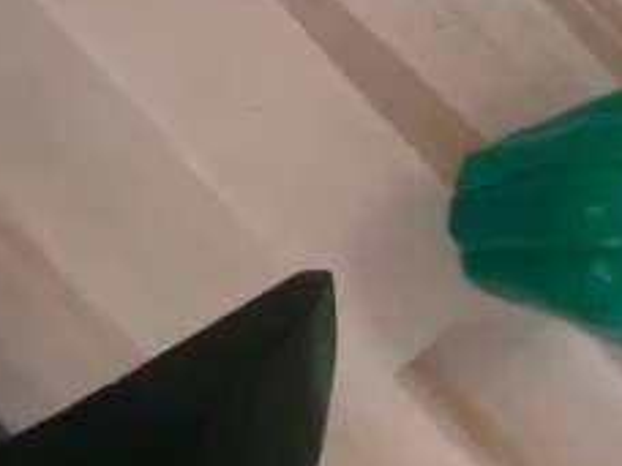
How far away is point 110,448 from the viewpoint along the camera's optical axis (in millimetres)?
70

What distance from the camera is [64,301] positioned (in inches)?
9.59

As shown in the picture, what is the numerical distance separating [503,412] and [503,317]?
0.079 feet

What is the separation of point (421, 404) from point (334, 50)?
0.284ft

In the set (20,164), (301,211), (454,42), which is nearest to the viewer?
(454,42)

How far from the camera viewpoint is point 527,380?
0.20 m

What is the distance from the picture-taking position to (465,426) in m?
0.21

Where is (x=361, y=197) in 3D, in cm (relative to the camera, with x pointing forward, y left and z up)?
(20.7, -1.2, 0.8)

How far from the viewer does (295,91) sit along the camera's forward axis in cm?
20.6

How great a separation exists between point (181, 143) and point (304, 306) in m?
0.13

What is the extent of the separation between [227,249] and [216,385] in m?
0.14

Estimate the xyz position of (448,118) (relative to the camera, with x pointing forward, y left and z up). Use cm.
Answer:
(19.5, -3.1, 2.5)

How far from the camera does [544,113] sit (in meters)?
0.19

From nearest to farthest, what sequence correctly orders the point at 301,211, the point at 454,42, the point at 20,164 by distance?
the point at 454,42 → the point at 301,211 → the point at 20,164

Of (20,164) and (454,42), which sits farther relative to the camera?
(20,164)

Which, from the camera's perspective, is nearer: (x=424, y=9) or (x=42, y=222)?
(x=424, y=9)

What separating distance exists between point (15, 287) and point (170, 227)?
48mm

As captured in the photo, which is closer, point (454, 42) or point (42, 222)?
point (454, 42)

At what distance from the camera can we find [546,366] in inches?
7.97

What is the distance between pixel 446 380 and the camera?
8.36 inches

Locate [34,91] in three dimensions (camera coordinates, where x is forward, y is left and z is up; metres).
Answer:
(0.230, 0.065, 0.035)

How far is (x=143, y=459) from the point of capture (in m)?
0.07

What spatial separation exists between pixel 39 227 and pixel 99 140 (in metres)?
0.03
